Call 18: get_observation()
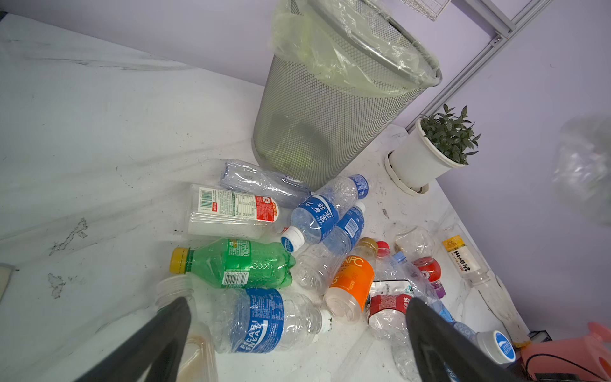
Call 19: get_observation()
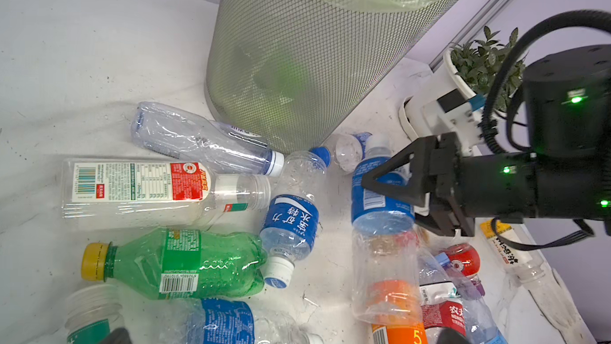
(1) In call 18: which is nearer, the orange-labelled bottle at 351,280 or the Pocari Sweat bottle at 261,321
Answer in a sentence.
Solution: Of the Pocari Sweat bottle at 261,321 and the orange-labelled bottle at 351,280, the one nearer the lens is the Pocari Sweat bottle.
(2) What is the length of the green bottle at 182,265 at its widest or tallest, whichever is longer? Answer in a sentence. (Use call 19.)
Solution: Lengthwise, the green bottle at 182,265 comes in at around 16.0 cm.
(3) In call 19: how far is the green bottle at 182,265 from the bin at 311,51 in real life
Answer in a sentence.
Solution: Measured in 3D, the distance from the bin at 311,51 to the green bottle at 182,265 is 22.5 cm.
